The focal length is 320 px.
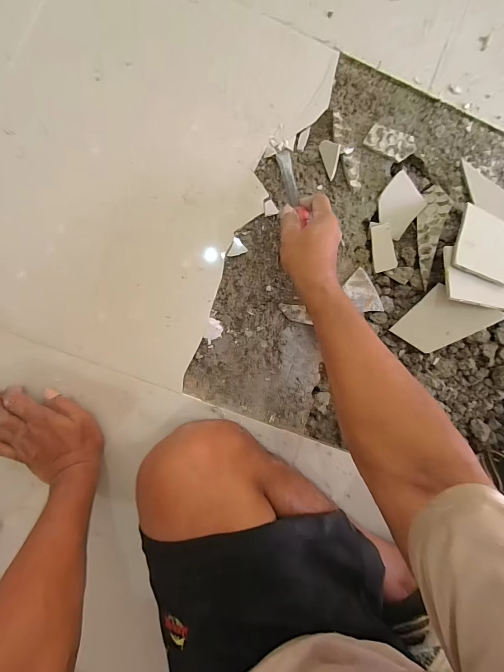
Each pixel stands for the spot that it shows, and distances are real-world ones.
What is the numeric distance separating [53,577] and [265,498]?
21.8cm

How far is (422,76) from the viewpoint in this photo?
20.77 inches

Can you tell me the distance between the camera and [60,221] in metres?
0.467

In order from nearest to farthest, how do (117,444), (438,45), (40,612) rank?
(40,612), (117,444), (438,45)

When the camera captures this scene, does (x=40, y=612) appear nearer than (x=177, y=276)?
Yes

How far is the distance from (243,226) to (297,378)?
10.09 inches

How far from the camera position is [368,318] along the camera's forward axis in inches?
21.38

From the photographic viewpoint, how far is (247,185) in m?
0.496

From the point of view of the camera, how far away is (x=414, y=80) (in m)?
0.528

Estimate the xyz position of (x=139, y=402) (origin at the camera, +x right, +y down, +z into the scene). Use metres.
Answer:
(-0.166, 0.098, 0.473)

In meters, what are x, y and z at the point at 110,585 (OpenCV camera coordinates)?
(-0.234, 0.414, 0.530)

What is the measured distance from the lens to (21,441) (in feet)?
1.390

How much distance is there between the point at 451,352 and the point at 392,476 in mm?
307

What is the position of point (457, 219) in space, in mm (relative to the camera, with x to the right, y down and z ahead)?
(340, -193, 528)

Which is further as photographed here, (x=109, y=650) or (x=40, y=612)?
(x=109, y=650)

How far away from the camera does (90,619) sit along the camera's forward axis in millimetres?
500

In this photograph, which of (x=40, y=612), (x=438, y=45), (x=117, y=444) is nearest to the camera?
(x=40, y=612)

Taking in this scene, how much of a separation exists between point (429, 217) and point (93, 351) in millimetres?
582

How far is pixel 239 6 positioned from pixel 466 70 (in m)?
0.385

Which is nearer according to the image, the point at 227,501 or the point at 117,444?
the point at 227,501

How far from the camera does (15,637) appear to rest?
25.9cm

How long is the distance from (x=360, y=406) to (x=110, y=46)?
61.9 cm

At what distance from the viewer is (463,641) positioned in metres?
0.189
